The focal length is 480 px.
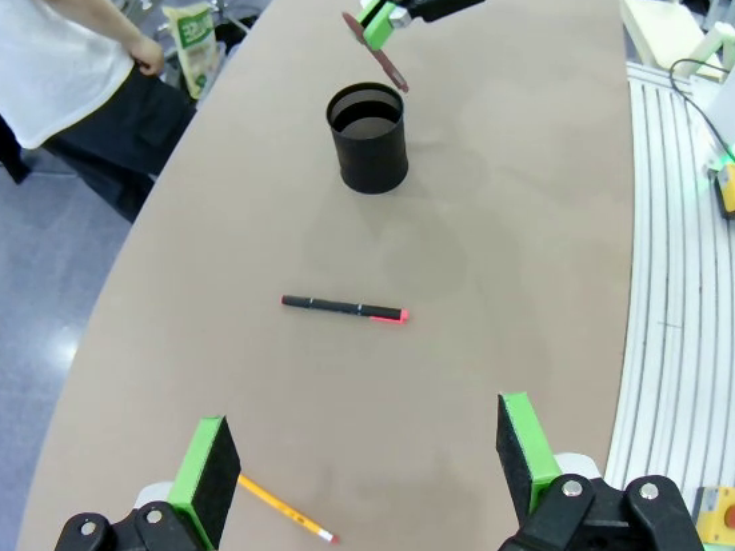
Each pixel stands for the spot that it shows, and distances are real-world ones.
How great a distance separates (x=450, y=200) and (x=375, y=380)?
0.221 metres

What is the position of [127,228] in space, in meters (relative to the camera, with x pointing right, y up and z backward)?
(-0.956, 0.189, -1.768)

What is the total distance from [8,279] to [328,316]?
201.2 cm

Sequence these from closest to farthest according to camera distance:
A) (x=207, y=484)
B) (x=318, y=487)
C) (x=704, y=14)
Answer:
1. (x=207, y=484)
2. (x=318, y=487)
3. (x=704, y=14)

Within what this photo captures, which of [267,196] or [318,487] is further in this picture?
[267,196]

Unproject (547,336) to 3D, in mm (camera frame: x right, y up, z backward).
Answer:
(183, -62, -467)

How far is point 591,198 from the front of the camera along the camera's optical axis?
52.8 centimetres

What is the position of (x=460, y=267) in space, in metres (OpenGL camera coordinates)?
(0.099, 0.009, -0.509)

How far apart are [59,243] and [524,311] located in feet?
6.537

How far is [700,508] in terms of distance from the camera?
45.1cm

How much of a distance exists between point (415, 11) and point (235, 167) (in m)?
0.333

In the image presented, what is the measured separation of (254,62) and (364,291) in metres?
0.427

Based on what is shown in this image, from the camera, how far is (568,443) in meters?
0.421

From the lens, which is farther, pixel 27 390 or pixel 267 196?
pixel 27 390

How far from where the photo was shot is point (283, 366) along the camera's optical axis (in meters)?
0.486

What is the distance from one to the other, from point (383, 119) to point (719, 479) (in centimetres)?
64.1

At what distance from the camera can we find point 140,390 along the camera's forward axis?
491mm

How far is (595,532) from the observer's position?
0.088 metres

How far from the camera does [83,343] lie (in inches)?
20.59

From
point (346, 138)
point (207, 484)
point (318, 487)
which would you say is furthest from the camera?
point (346, 138)

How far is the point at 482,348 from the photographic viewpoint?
47.1cm

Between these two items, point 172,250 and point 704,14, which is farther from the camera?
point 704,14

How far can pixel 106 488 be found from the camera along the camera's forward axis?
0.446m
